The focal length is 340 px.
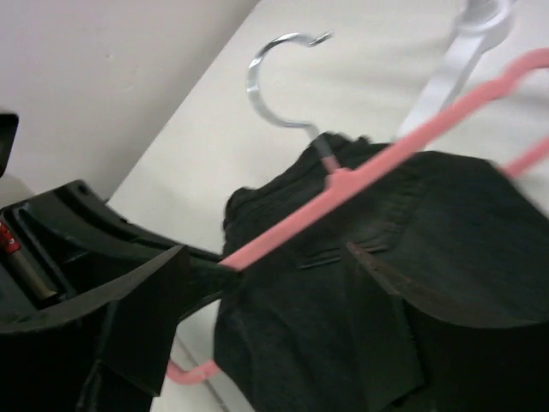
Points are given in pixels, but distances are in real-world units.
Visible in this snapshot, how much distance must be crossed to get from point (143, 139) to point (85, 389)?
76.3 cm

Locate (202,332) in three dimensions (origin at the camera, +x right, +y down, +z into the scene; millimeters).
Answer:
(-90, 151, 411)

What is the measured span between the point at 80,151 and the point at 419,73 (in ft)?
2.132

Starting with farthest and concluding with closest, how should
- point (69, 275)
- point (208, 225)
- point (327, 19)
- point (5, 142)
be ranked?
point (327, 19), point (208, 225), point (5, 142), point (69, 275)

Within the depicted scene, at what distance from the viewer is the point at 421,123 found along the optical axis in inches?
13.75

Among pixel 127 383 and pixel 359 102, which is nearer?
pixel 127 383

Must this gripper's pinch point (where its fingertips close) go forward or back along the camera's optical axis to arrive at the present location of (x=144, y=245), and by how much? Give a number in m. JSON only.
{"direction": "forward", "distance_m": 0.034}

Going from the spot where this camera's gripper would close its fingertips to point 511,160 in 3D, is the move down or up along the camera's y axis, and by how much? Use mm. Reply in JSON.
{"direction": "up", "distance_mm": 62}

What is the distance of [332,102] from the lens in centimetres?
46.4

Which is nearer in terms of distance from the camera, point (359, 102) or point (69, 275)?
point (69, 275)

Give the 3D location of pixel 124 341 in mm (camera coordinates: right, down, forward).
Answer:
(-40, 35, 88)

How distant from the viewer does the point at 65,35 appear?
1.969ft

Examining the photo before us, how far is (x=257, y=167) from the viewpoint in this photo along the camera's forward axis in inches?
19.35

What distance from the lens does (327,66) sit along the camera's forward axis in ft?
1.657

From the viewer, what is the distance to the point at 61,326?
6.5 cm

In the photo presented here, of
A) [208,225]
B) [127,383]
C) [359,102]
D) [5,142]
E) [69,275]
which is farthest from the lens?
[208,225]

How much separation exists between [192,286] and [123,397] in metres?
0.103

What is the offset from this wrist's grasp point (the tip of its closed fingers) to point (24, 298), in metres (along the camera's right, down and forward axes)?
(-0.112, 0.023, 0.007)

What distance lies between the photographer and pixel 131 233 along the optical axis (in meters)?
0.184

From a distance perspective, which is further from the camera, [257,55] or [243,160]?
[257,55]

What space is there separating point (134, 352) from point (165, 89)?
74.3 centimetres

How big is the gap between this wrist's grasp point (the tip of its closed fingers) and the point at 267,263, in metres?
0.139

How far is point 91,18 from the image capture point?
0.611m

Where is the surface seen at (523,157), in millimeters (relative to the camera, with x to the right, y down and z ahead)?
(208, -43, 282)

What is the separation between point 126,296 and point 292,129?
16.73 inches

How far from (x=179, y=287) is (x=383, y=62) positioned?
421 millimetres

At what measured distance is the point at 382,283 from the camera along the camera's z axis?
0.315 ft
